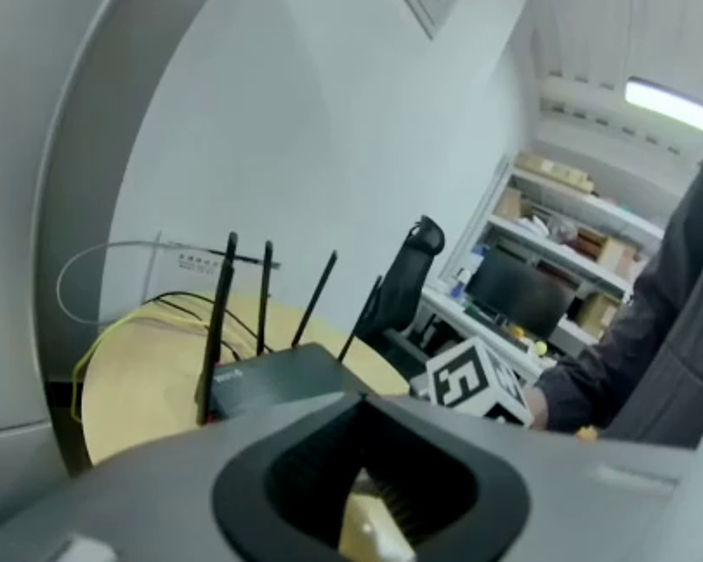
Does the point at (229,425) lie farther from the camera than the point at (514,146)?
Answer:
No.
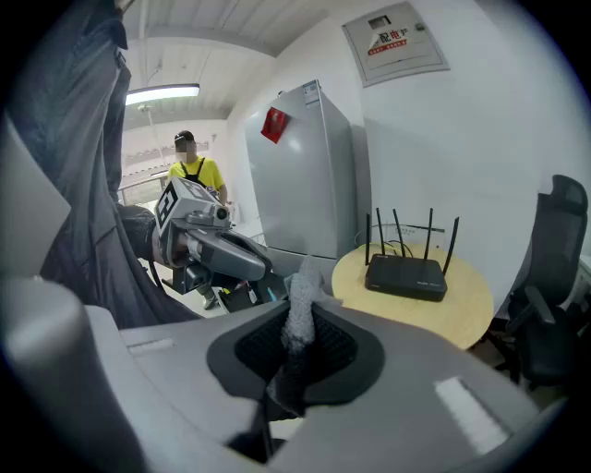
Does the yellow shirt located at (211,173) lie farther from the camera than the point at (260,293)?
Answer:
Yes.
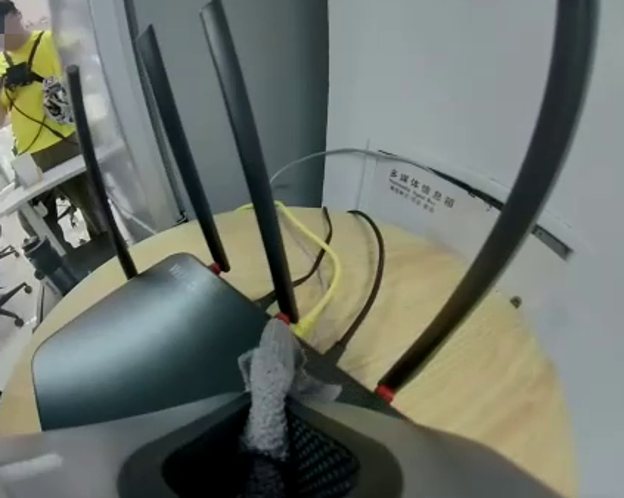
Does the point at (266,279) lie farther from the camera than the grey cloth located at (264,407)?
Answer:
Yes.
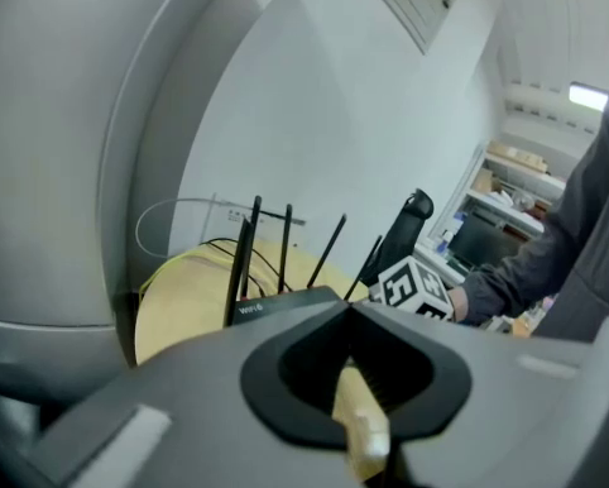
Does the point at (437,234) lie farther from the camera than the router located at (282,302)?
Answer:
Yes.
